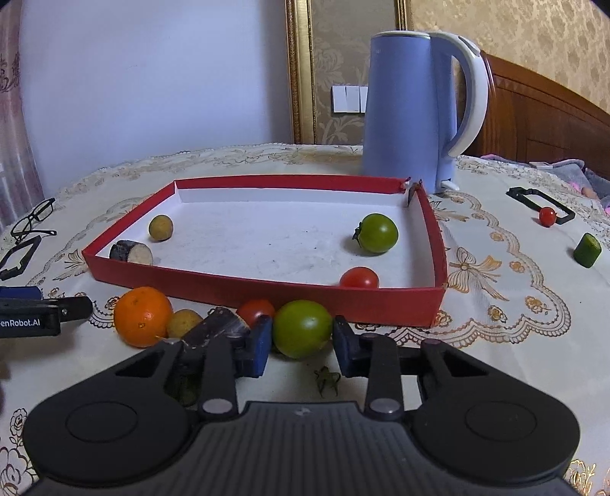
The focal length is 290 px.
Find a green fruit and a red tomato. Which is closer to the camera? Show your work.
Green fruit: at (301, 324), depth ≈ 14.8 cm
Red tomato: at (358, 276), depth ≈ 18.6 cm
Depths: 14.8 < 18.6
Answer: green fruit
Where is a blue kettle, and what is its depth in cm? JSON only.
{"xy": [414, 138], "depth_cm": 32.6}
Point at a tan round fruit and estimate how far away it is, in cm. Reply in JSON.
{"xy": [185, 319], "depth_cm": 16.2}
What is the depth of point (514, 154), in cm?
79.1
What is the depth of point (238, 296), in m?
0.186
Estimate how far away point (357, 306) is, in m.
0.170
